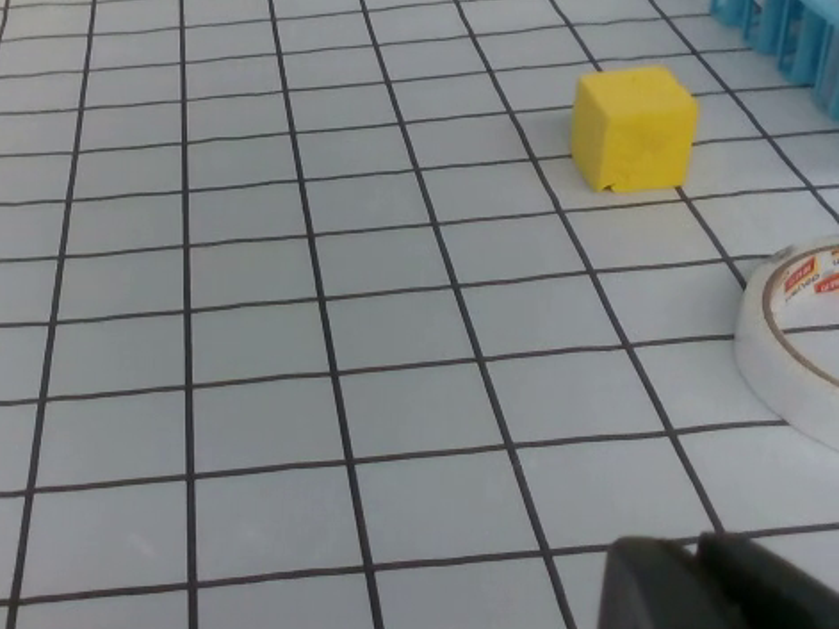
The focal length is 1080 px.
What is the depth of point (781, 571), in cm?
10.2
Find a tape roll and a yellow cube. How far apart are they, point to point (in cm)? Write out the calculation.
Tape roll: pixel (800, 391), depth ≈ 34.8 cm
Yellow cube: pixel (635, 114), depth ≈ 44.2 cm
Difference across the image ≈ 11.0 cm
Depth difference = 44.2 - 34.8 = 9.4 cm
Distance = √(difference across the image² + depth difference²) = √(11.0² + 9.4²) = 14.5 cm
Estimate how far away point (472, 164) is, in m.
0.495
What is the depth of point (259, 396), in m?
0.382
